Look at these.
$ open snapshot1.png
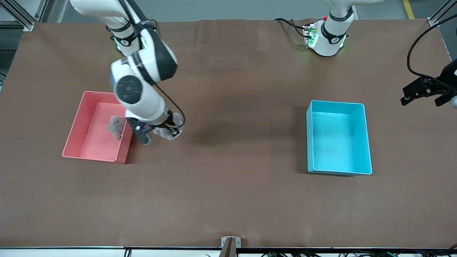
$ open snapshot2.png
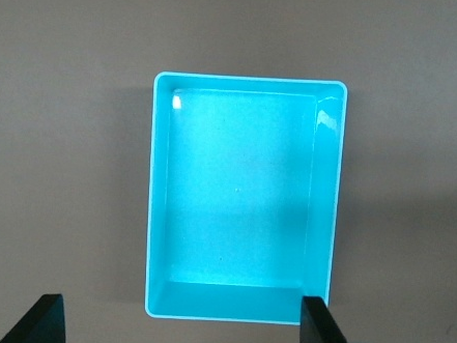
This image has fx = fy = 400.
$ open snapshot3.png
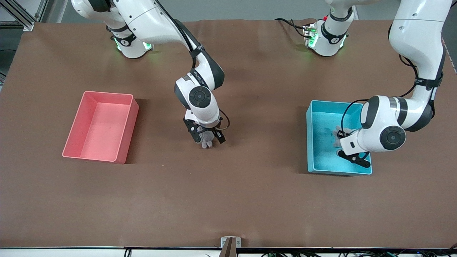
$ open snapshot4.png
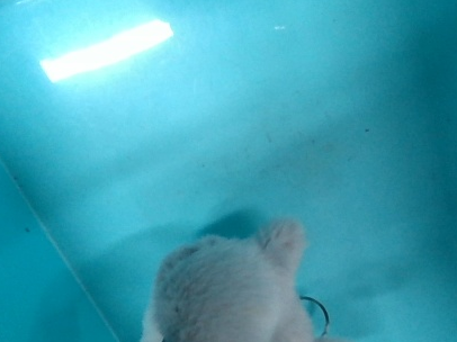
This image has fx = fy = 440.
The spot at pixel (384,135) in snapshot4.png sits 19 centimetres from the camera.
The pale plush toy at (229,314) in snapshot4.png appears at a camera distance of 13 centimetres.
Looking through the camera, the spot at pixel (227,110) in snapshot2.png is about 60 centimetres away.
